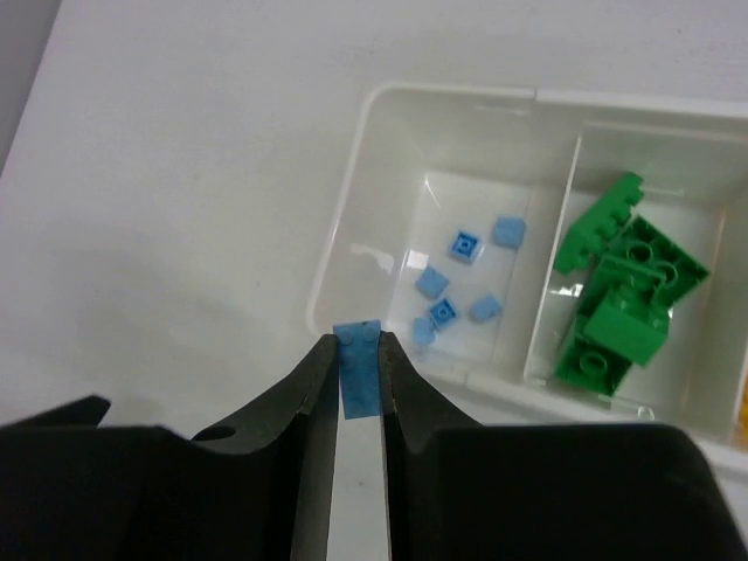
<question>Hey, the place where the green lego at 590,234 is: how would the tiny light-blue plastic brick at 510,228 have to move to get there, in the camera's left/right, up/down and forward/back? (Unit: metres)</question>
<answer>right 0.023, then down 0.010, then back 0.061</answer>
<question>Keeping the small light blue brick at 465,246 where it is, which way must the green lego at 590,234 be moved to reach it, right or left?</question>
<answer>left</answer>
<question>Would the green lego at 590,234 be too wide to fit between fingers spread 0.009 m apart? (Y/N)</question>
<answer>Y</answer>
